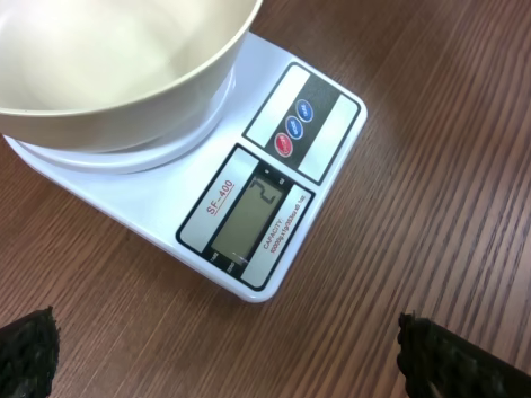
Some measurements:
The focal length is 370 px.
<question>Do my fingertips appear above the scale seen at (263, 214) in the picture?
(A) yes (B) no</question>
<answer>B</answer>
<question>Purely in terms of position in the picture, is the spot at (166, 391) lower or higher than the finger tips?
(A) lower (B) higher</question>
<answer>A</answer>
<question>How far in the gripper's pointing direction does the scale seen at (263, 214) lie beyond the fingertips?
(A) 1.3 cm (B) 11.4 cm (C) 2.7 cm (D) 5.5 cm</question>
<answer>B</answer>
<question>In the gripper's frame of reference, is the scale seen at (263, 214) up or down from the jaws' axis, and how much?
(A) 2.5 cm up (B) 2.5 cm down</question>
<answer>B</answer>
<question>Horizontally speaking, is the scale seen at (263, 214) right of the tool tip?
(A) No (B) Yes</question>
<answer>B</answer>
